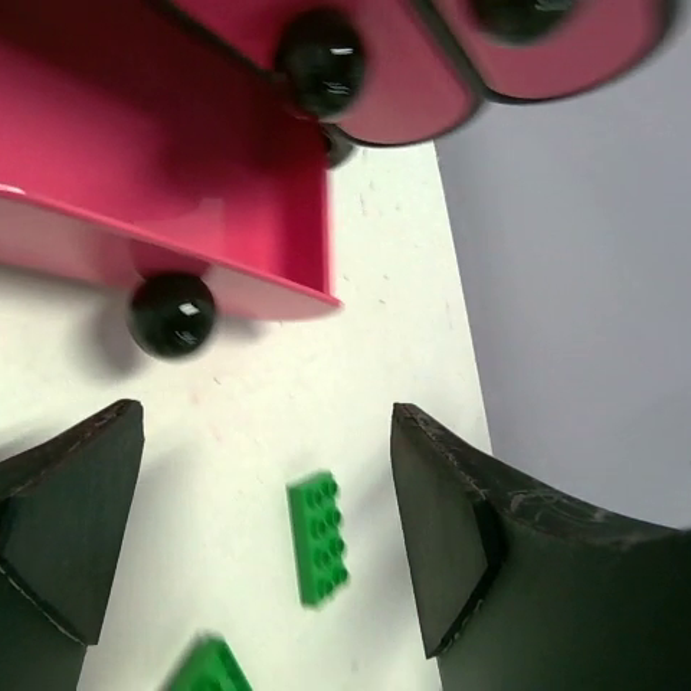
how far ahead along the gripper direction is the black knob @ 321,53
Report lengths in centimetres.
8.6 cm

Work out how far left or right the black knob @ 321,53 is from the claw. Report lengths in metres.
0.015 m to the right

